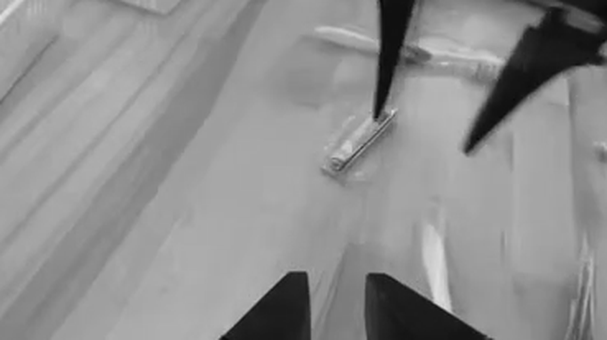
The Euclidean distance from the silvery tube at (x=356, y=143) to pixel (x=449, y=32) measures 20 centimetres.
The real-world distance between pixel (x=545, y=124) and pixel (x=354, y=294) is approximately 23 centimetres.
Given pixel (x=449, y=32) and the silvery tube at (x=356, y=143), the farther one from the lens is pixel (x=449, y=32).
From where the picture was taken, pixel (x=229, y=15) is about 44 centimetres away.
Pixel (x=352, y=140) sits 35 centimetres from the camera.
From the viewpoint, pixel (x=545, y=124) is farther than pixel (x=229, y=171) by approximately 9 centimetres.
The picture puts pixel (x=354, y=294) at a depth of 27 centimetres.
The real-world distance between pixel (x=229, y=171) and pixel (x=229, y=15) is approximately 18 centimetres.
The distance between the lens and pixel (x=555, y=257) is 31 centimetres.
